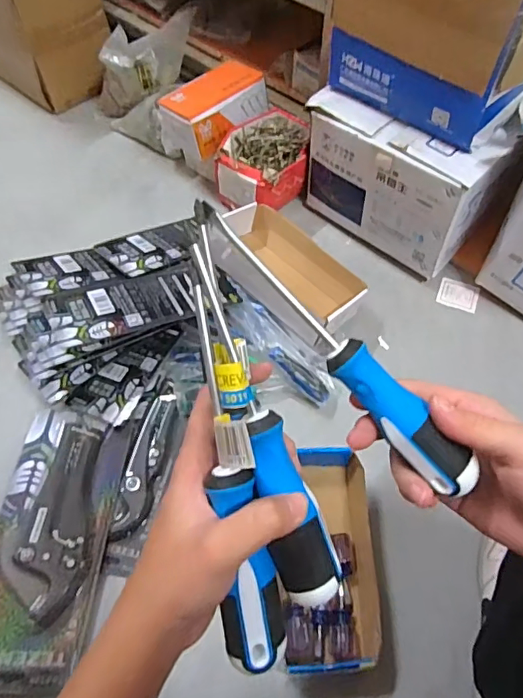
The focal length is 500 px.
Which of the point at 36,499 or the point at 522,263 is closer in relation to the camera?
the point at 36,499

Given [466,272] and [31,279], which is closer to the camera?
[31,279]

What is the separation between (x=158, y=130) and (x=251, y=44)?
28.5 centimetres

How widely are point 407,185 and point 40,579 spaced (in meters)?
0.706

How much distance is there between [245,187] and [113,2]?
64.3 cm

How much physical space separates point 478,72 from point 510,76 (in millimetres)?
49

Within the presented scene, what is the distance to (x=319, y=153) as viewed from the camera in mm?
836

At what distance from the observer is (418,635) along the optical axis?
2.033 feet

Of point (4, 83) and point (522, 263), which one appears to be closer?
point (522, 263)

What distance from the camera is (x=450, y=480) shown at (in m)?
0.245

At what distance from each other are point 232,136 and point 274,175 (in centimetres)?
14.7

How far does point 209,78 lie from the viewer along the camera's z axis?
900 millimetres

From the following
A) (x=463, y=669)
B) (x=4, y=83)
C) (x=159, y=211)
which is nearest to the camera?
(x=463, y=669)

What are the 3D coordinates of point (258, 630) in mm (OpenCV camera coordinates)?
(0, 127, 244)

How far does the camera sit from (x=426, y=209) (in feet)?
2.465

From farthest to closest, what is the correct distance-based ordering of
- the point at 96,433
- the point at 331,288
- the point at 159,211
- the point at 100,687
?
1. the point at 159,211
2. the point at 331,288
3. the point at 96,433
4. the point at 100,687

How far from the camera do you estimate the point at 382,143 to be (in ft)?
2.378

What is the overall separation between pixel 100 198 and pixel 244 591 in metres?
0.885

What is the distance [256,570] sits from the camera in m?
0.244

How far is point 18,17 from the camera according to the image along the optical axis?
0.916 metres

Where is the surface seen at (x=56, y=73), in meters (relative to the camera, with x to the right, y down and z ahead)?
(-0.421, -0.572, 1.033)

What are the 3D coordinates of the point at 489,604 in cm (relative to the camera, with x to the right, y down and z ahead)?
(26.3, 29.0, 58.2)

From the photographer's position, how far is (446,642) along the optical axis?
0.613 metres
